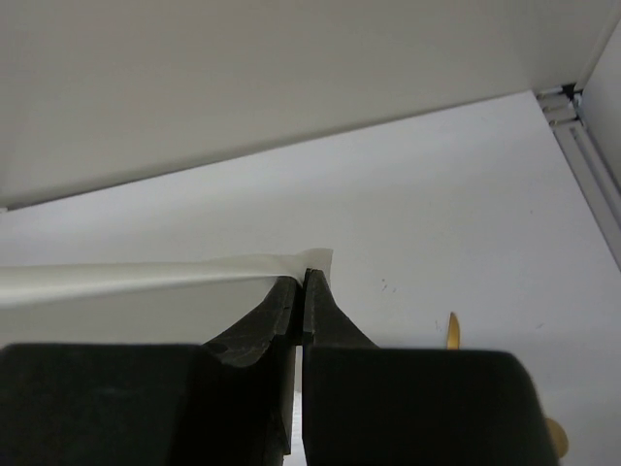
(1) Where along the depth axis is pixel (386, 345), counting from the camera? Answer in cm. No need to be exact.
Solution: 50 cm
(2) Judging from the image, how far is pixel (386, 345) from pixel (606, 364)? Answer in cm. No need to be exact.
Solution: 25 cm
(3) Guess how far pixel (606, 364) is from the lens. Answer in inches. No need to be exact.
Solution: 17 in
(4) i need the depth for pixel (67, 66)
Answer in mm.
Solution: 506 mm
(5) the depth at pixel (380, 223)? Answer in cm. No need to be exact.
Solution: 58 cm
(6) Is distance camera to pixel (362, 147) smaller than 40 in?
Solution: Yes
